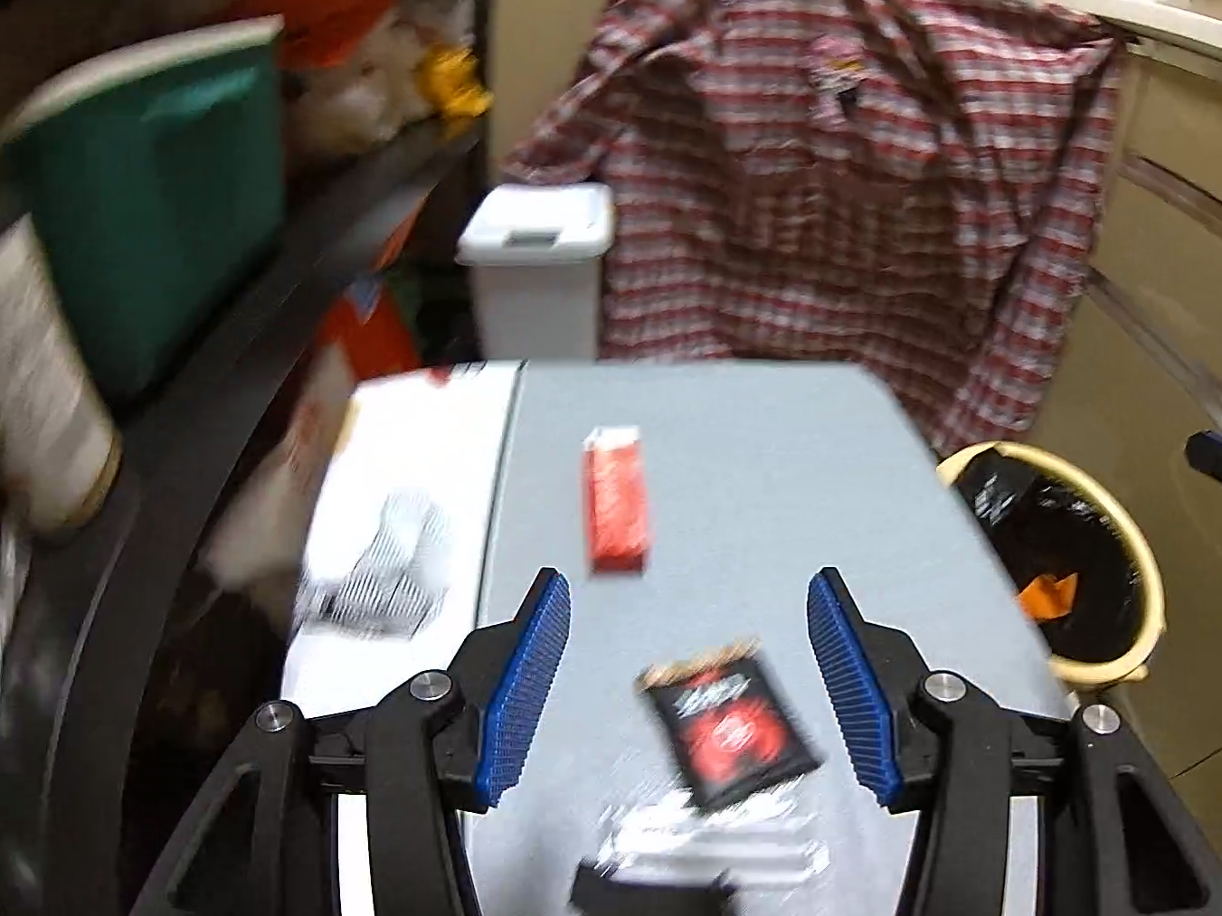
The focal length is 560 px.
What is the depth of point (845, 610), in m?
0.096
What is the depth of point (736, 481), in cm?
41.0
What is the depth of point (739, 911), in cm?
19.1
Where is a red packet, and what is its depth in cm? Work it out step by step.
Position in the image: (614, 512)
Opposite edges: (583, 503), (648, 499)
Size in pixels = √((648 − 583)² + (503 − 499)²) = 65 px
Physical size ≈ 4.1 cm
Distance from the camera = focal length × physical size / size in pixels = 560 × 4.1 / 65 = 35.3 cm
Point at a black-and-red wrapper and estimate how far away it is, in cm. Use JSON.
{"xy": [732, 732], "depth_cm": 26.1}
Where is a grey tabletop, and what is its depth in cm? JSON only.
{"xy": [781, 466], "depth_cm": 42.9}
